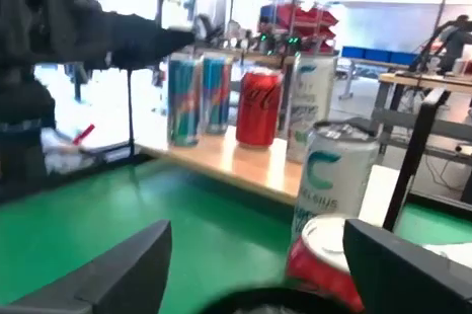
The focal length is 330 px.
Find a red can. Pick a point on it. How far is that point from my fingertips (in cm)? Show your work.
Where the fingertips would meet: pixel (266, 238), depth ≈ 10.9 cm
Red can: pixel (261, 82), depth ≈ 50.6 cm
Forward = object depth - fingertip depth = 50.6 - 10.9 = 39.7 cm
Right of the fingertips ≈ 3.1 cm
Down from the fingertips ≈ -17.2 cm
Total distance = √(forward² + right² + down²) = √(39.7² + 3.1² + (-17.2)²) = 43.4 cm
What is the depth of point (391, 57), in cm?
320.8
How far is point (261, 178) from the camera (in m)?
0.436
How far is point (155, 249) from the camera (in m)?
0.086
